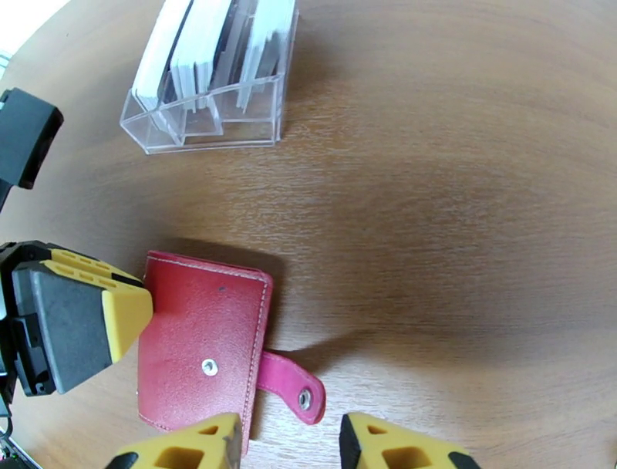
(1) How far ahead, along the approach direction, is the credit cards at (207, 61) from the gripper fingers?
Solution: 0.077 meters
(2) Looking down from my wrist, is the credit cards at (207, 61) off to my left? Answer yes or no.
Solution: yes
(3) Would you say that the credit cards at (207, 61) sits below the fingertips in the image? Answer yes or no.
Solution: no
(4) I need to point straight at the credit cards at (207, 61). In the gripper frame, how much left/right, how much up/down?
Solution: left by 0.041 meters, then up by 0.104 meters
